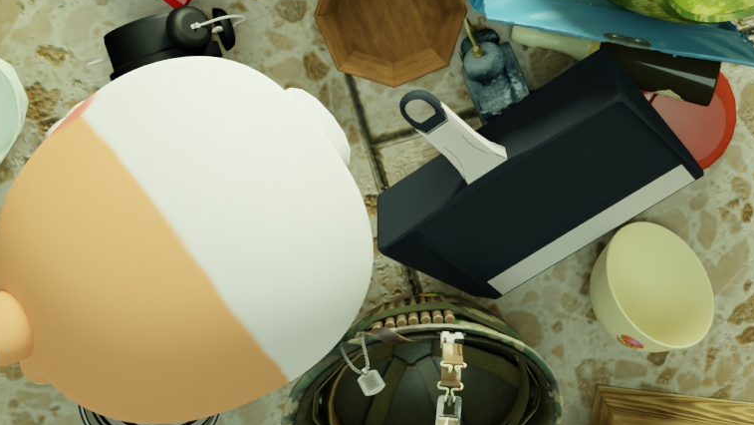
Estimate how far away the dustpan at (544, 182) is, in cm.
73.6
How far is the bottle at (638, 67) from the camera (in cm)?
80.7
